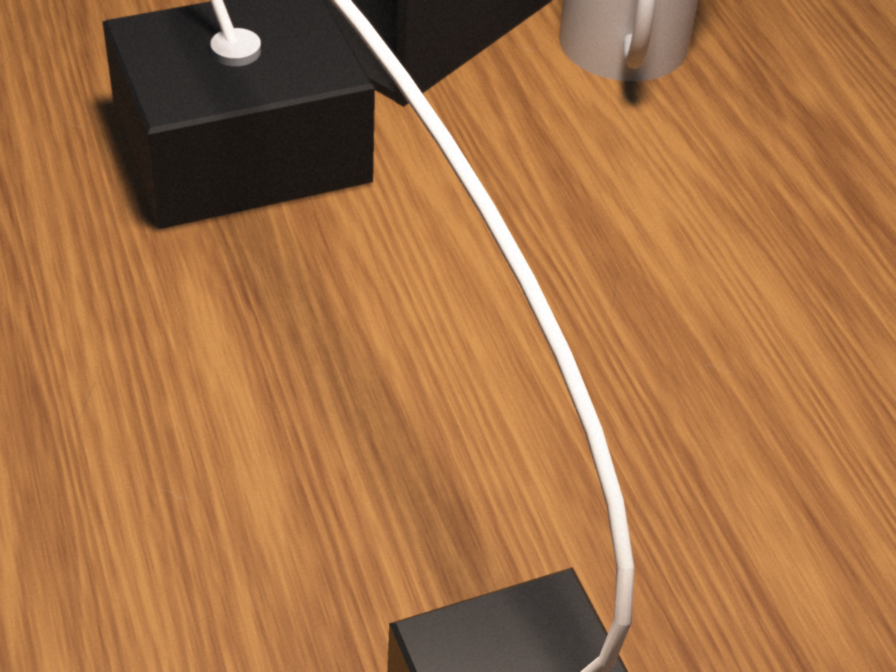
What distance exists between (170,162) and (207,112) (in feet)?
0.101

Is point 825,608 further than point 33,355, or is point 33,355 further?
point 33,355

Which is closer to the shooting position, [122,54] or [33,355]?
[33,355]

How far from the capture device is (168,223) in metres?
0.787

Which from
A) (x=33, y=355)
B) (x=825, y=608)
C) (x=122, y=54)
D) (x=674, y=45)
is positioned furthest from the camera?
(x=674, y=45)

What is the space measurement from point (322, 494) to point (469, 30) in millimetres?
321

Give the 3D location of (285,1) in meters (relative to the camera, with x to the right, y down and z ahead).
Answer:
(-0.085, -0.175, 0.819)

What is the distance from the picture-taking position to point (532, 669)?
573mm

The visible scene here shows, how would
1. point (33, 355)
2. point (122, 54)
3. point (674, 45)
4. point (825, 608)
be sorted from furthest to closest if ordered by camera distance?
point (674, 45) → point (122, 54) → point (33, 355) → point (825, 608)

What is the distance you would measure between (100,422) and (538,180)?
27.0 cm

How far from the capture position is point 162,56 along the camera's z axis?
0.782 metres

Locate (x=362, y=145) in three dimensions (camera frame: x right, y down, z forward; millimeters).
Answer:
(-44, -97, 799)

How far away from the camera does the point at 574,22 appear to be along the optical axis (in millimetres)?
886

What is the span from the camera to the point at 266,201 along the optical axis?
80.2cm

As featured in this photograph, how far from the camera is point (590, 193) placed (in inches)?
32.50

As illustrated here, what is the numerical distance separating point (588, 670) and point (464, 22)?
0.448 meters

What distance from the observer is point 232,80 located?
2.531ft

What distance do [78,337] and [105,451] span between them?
7.1 centimetres

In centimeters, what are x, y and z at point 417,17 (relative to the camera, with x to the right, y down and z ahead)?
(-1.6, -16.9, 83.2)

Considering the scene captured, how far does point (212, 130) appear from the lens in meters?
0.756

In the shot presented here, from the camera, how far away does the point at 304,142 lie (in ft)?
2.570

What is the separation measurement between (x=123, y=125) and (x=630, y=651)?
0.390 m

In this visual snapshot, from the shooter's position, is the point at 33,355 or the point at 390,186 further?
the point at 390,186
